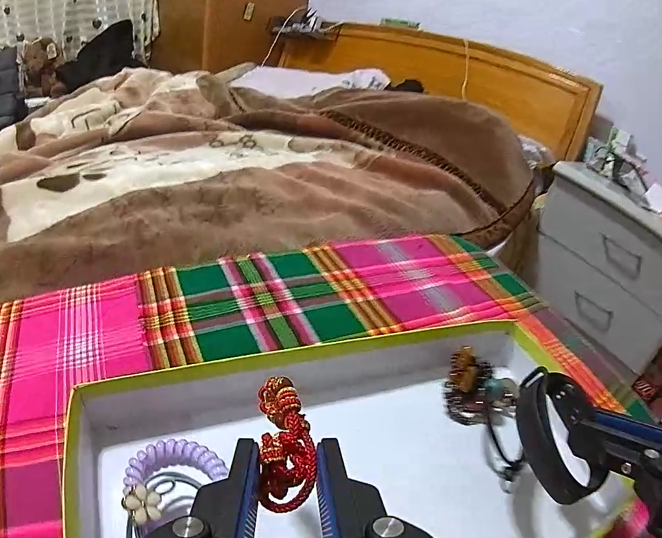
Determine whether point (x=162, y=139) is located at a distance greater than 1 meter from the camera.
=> No
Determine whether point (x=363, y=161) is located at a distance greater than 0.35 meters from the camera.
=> Yes
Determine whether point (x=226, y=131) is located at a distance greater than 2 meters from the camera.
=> No
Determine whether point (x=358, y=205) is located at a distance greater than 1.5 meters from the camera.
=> No
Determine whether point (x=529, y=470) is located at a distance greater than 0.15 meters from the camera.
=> Yes
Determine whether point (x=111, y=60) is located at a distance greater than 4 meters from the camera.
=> No
